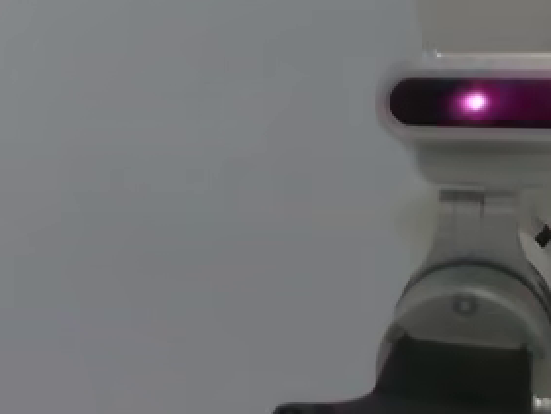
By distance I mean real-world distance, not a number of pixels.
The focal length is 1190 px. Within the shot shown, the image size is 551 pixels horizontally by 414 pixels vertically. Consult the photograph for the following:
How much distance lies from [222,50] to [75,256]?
0.649 ft

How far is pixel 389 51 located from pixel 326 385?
0.25m

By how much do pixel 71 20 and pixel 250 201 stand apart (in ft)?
0.65

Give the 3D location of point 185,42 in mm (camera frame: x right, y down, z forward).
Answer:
(-68, -125, 899)

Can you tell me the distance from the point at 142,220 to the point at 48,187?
3.17 inches

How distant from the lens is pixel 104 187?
917mm

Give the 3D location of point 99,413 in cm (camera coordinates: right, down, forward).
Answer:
(-13.8, 16.1, 93.1)

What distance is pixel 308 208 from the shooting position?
2.935 ft

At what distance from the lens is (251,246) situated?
90.3cm

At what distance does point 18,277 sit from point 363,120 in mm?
297

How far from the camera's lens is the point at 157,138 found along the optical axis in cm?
90.8

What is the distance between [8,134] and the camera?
92.6cm

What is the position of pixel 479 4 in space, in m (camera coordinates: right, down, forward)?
(0.219, -0.218, 1.306)

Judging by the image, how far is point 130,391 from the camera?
0.93 m

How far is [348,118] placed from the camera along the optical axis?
887 millimetres

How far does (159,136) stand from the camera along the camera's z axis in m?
0.91

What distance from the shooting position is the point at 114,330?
0.92 meters

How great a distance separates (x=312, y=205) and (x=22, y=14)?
0.888ft
